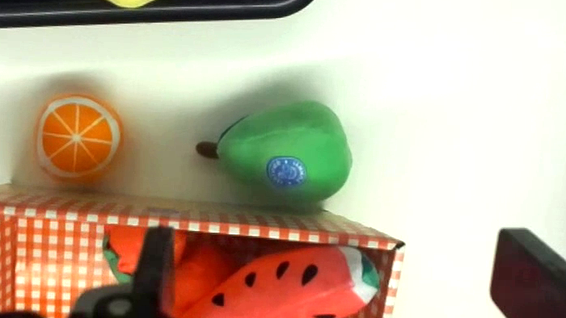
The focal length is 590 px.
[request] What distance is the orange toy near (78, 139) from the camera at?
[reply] 34.4 centimetres.
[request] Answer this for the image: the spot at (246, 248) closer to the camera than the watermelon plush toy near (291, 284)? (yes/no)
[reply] No.
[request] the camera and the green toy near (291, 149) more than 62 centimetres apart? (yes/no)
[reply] No.
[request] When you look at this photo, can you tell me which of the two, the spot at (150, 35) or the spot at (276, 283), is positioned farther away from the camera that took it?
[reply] The spot at (150, 35).
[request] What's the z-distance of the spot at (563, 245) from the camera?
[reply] 45.2 centimetres.
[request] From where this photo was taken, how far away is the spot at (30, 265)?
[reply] 39.8 centimetres.
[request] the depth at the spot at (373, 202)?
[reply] 42.4 centimetres.
